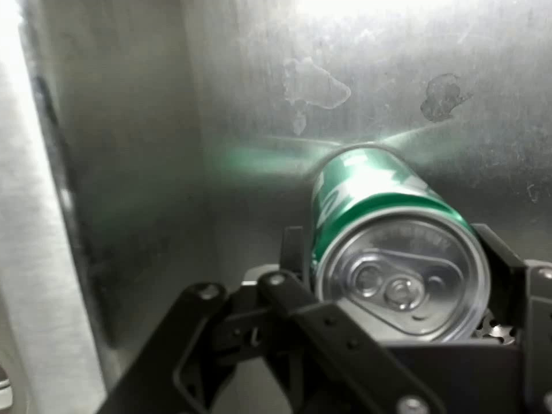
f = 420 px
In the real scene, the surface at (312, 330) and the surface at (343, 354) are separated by 10 millimetres, point to point.
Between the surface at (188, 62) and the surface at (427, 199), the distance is 138 millimetres.
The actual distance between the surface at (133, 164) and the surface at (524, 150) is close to 188 millimetres.
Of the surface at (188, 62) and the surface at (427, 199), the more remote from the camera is the surface at (188, 62).
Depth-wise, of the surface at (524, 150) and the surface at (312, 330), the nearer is the surface at (312, 330).
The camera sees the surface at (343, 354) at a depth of 81 millimetres.
